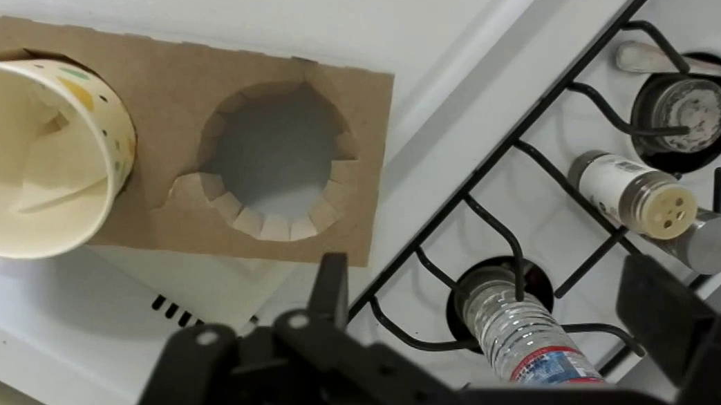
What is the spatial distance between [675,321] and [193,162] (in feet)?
0.721

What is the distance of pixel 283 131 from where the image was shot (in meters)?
0.339

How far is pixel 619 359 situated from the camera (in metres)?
0.457

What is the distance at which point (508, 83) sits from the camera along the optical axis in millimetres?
379

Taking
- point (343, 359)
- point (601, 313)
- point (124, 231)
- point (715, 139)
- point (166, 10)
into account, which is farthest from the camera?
point (601, 313)

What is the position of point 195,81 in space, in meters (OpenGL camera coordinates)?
(-0.079, 0.058, -0.250)

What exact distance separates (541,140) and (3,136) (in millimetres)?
360

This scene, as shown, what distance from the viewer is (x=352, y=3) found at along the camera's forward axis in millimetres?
318

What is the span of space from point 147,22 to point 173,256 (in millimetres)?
152

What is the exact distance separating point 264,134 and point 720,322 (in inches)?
10.99

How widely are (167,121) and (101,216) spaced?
0.190 feet

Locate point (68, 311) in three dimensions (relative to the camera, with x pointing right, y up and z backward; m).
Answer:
(-0.183, -0.069, -0.327)

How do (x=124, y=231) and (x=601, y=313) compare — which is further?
(x=601, y=313)

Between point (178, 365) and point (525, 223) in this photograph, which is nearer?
point (178, 365)

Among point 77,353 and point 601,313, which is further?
point 601,313

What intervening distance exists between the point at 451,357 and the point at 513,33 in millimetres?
285

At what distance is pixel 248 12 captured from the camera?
0.315 m

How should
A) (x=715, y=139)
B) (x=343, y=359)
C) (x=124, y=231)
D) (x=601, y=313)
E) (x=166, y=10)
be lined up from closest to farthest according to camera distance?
(x=343, y=359), (x=124, y=231), (x=166, y=10), (x=715, y=139), (x=601, y=313)

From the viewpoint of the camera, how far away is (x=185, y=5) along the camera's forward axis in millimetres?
311

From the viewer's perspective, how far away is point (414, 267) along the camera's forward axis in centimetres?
44.1

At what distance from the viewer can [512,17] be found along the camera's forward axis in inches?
12.96

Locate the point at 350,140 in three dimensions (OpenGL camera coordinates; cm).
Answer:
(-0.5, 3.2, -26.6)

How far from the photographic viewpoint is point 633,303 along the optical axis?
14.5 centimetres
